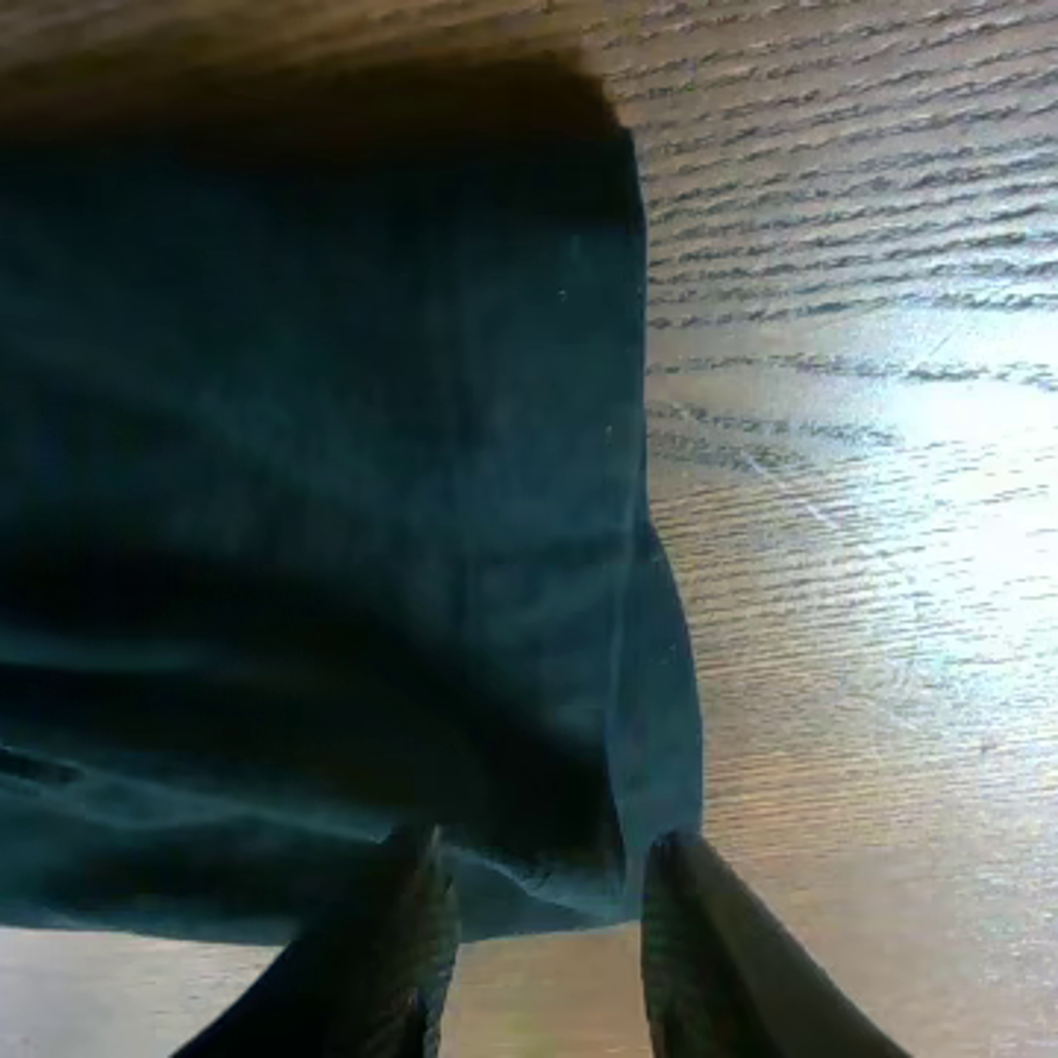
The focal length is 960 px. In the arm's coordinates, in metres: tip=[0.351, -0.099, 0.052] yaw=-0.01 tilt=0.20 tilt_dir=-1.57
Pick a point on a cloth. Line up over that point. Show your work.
Cloth: at (148, 583)
Going straight down, the gripper lands at: (547, 537)
Error right in the picture ≈ -0.063 m
Error up in the picture ≈ -0.010 m
Picture right, in the arm's axes = (cos(yaw), sin(yaw)) = (cos(-0.01), sin(-0.01)) = (1.000, -0.010)
Picture up, in the arm's axes = (-sin(yaw), cos(yaw)) = (0.010, 1.000)
Move = error right * picture right + error up * picture up = -0.063 * (1.000, -0.010) + (-0.010) * (0.010, 1.000) = (-0.063, -0.009) m
Target = tip + move = (0.351, -0.099) + (-0.063, -0.009) = (0.288, -0.108) m
Length of the move = sqrt((-0.063)^2 + (-0.009)^2) = 0.064 m
Lined up before moving (within 0.02 m)? 0.064 >= 0.02, so no
